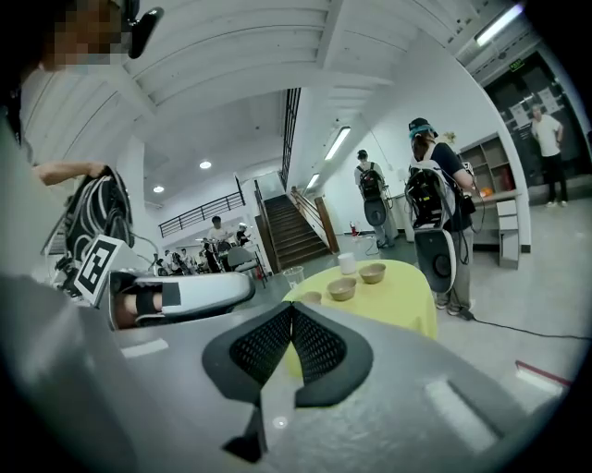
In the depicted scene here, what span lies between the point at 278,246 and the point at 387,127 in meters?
3.387

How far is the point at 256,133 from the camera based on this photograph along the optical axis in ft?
17.189

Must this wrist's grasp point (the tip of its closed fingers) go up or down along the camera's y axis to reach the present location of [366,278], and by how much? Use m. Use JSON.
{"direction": "down", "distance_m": 0.120}

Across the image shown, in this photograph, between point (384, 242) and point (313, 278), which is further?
point (384, 242)

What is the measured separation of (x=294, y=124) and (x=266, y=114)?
322.8 centimetres

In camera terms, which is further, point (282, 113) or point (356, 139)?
point (282, 113)

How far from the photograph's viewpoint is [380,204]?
1.923 m

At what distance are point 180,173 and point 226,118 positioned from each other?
3.599 meters

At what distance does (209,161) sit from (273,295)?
6708 millimetres

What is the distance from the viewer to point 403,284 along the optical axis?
1.282ft

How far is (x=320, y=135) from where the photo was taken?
259.7cm

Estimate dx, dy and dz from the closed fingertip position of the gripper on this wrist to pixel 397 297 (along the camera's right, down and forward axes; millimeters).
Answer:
(322, 144, 239)

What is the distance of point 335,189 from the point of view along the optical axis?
4.374m

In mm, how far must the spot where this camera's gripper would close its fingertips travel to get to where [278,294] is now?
1812

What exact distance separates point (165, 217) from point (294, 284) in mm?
8636

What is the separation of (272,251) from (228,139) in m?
5.374

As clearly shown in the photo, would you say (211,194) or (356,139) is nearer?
(356,139)

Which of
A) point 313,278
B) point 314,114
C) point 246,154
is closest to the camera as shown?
point 313,278

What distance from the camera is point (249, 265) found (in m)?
2.167

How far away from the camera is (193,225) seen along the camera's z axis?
5967mm

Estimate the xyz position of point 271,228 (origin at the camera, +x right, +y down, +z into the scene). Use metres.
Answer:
(-0.697, -0.120, 4.354)

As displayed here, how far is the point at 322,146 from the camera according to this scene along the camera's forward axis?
3.064 m

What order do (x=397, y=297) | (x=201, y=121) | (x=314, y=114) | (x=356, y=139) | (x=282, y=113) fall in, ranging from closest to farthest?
(x=397, y=297) → (x=314, y=114) → (x=356, y=139) → (x=201, y=121) → (x=282, y=113)

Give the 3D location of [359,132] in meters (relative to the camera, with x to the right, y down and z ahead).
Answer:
(1.385, -2.110, 2.417)

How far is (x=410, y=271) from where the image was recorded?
0.445m

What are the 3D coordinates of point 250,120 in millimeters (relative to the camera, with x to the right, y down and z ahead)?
(-1679, -4343, 4433)

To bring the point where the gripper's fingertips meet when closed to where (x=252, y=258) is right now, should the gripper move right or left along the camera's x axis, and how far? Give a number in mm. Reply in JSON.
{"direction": "left", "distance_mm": 606}
